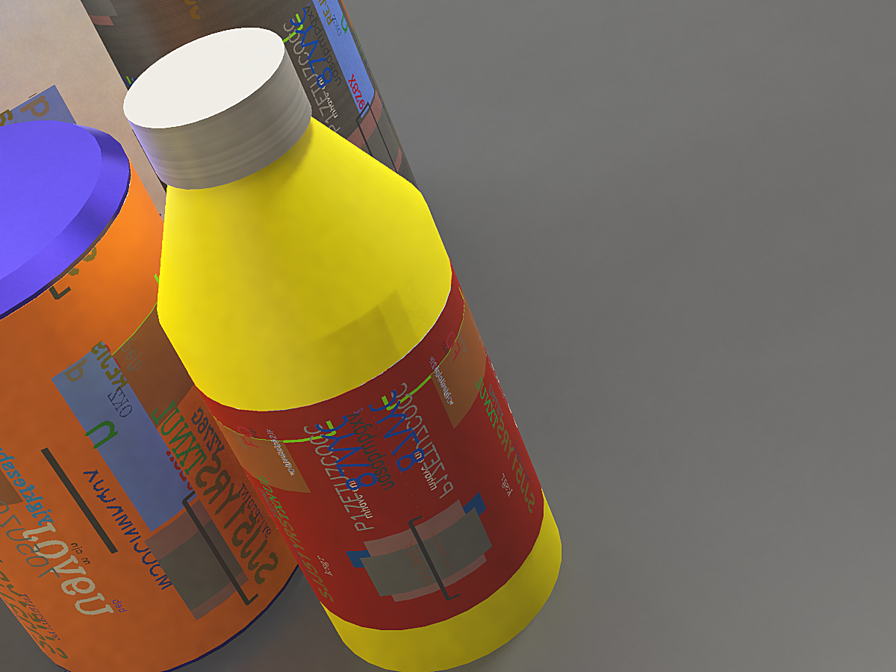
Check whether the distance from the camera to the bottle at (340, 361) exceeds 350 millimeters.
no
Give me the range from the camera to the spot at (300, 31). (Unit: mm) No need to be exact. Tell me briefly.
Along the camera's viewing axis, the spot at (300, 31) is 393 millimeters out.
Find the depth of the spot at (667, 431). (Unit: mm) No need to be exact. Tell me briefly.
The distance between the lens and the spot at (667, 431) is 357 millimeters.
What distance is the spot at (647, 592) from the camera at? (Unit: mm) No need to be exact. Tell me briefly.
The camera is separated from the spot at (647, 592) by 324 millimeters.
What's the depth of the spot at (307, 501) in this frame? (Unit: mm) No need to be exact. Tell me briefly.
Along the camera's viewing axis, the spot at (307, 501) is 295 millimeters out.
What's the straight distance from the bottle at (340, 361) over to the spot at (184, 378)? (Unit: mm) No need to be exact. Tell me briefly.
distance from the bottle at (340, 361) to the spot at (184, 378) is roughly 58 millimeters
